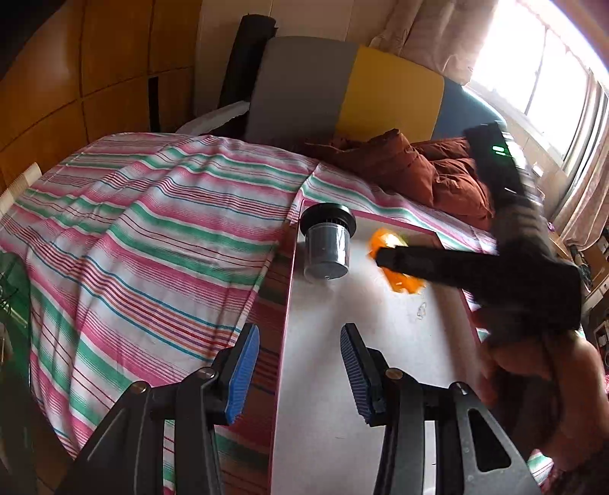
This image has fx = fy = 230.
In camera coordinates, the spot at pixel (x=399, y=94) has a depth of 66 centimeters.
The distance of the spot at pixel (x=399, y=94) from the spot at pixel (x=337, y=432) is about 101 centimeters.
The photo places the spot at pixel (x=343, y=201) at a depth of 34 centimeters.
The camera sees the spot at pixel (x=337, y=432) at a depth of 14 centimeters.
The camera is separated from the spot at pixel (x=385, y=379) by 7 centimeters.
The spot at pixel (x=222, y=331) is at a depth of 18 centimeters.
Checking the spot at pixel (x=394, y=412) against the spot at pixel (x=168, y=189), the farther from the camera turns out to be the spot at pixel (x=168, y=189).
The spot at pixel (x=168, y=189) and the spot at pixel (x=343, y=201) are 27 centimeters apart.
